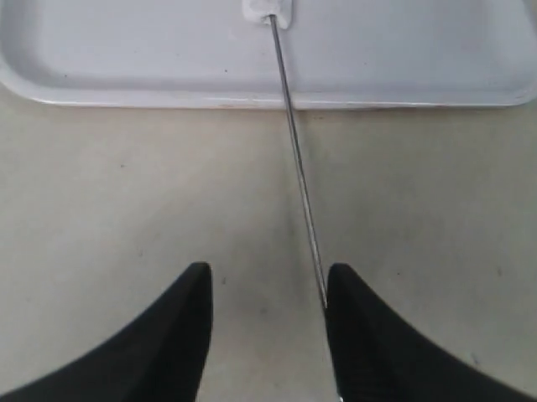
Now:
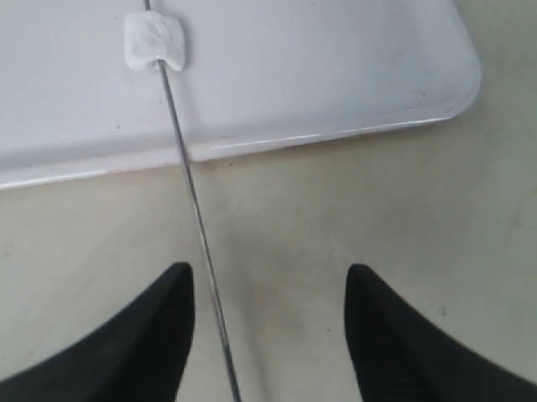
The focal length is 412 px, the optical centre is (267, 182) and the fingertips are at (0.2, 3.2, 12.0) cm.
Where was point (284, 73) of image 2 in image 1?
[373, 44]
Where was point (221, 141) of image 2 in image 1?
[317, 94]
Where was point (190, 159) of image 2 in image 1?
[292, 106]
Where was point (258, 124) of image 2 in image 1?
[348, 85]
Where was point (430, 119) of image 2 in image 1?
[501, 103]
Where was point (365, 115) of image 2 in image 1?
[441, 92]
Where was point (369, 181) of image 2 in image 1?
[441, 152]
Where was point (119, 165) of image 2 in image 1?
[229, 102]
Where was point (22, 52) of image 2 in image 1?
out of view
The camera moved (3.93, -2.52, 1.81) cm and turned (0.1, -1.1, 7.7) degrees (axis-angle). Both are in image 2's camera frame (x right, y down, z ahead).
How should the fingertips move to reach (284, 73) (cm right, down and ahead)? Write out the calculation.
Same point in image 1: (373, 44)
Lens distortion: small
With the camera's turn undone = (373, 44) rotated by (-0.1, 1.1, -7.7) degrees = (362, 31)
Parallax in x = 362 - 284 = 78 px
Pixels from centre = 362 - 267 = 95 px
Depth = (focal length * move right - pixels from centre * move ahead) / parallax = (412 * 3.93 - 95 * 1.81) / 78 = (1619.16 - 171.95) / 78 = 1447.21 / 78 = 18.6 cm
Right of the camera = (x - centre x) * depth / focal length = (284 - 267) * 18.6 / 412 = 0.8 cm
Down from the camera = (y - centre y) * depth / focal length = (73 - 182) * 18.6 / 412 = -4.9 cm
Offset = (right, down, depth) - fingertips = (0.8, -4.9, 18.6) - (0.2, 3.2, 12.0) = (0.6, -8.1, 6.6) cm
Would the fingertips close on that exact spot? no
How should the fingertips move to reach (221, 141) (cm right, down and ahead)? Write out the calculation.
Same point in image 1: (317, 94)
Lens distortion: small
With the camera's turn undone = (317, 94) rotated by (-0.1, 1.1, -7.7) degrees = (313, 88)
Parallax in x = 313 - 221 = 92 px
Pixels from centre = 313 - 267 = 46 px
Depth = (focal length * move right - pixels from centre * move ahead) / parallax = (412 * 3.93 - 46 * 1.81) / 92 = (1619.16 - 83.26) / 92 = 1535.9 / 92 = 16.7 cm
Right of the camera = (x - centre x) * depth / focal length = (221 - 267) * 16.7 / 412 = -1.9 cm
Down from the camera = (y - centre y) * depth / focal length = (141 - 182) * 16.7 / 412 = -1.7 cm
Offset = (right, down, depth) - fingertips = (-1.9, -1.7, 16.7) - (0.2, 3.2, 12.0) = (-2.1, -4.9, 4.7) cm
Would the fingertips close on that exact spot? no
